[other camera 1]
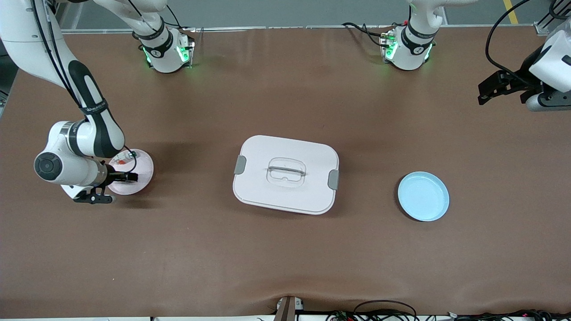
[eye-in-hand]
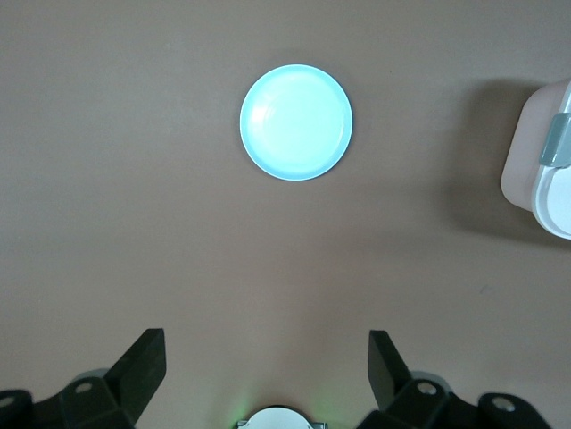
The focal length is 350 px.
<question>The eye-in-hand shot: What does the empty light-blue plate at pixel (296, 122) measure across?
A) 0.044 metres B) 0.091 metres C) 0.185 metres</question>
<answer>C</answer>
